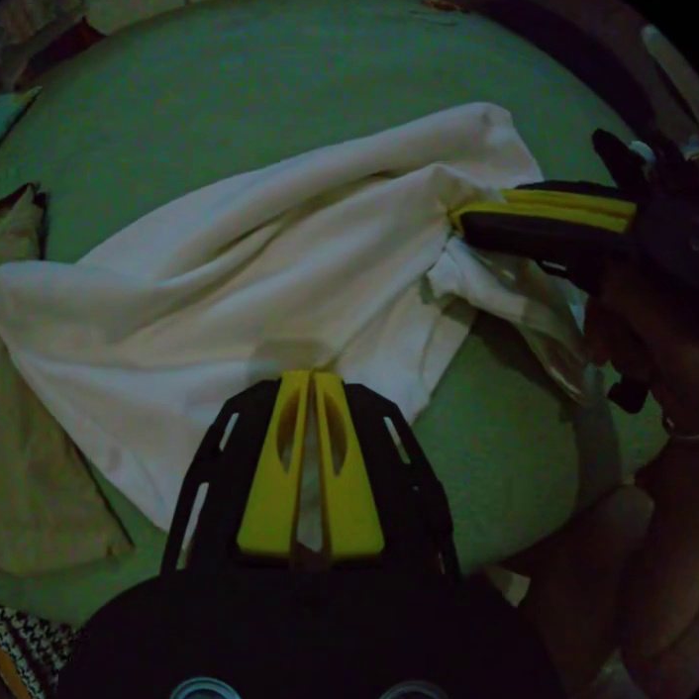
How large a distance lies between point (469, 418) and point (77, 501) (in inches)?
22.07

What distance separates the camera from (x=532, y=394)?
0.35m

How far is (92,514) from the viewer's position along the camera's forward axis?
234 mm

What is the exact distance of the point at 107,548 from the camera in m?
0.23

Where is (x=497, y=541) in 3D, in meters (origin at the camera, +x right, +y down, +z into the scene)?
(0.243, 0.286, 0.338)

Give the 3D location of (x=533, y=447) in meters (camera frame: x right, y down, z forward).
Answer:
(0.277, 0.132, 0.351)

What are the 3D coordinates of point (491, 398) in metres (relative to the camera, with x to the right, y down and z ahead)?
(0.189, 0.059, 0.341)

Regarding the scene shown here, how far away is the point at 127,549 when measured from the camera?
9.63 inches

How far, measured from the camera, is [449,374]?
336 millimetres

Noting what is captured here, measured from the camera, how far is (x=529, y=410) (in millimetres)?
351

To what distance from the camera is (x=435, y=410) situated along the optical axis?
0.33 metres

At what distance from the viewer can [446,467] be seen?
329 millimetres

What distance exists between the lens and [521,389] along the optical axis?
1.148ft
